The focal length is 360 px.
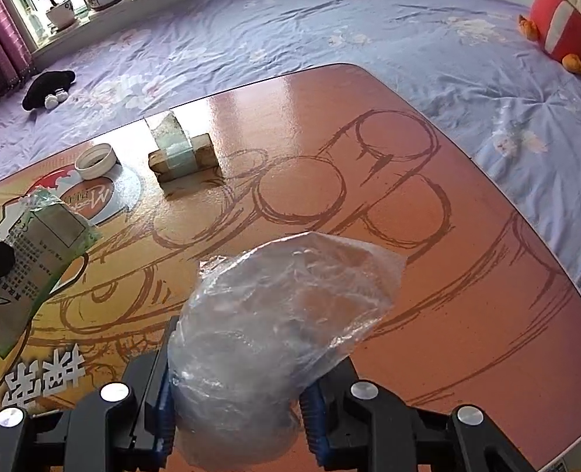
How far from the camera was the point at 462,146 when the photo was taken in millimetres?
615

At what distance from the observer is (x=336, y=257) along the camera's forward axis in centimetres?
8.2

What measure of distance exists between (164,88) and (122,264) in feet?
2.855

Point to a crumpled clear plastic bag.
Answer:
[272, 317]

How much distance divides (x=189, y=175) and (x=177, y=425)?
8.12 inches

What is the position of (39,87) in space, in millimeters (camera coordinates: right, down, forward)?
(-889, -546, 983)

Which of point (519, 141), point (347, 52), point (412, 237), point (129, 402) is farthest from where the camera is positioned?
point (347, 52)

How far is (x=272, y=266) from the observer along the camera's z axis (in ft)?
0.273

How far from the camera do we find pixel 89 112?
3.038 ft

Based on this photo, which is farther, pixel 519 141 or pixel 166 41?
pixel 166 41

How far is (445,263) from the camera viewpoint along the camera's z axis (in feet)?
0.591

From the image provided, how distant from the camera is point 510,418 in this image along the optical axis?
12.4 cm

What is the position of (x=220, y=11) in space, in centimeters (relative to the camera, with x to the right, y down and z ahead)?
(-26.3, -93.8, 126.6)

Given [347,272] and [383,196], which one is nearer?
[347,272]

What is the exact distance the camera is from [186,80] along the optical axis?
3.052ft

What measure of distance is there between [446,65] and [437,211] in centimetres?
79.4

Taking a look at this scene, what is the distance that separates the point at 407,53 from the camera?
848 millimetres

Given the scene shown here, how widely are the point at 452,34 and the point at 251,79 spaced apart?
2.128 feet
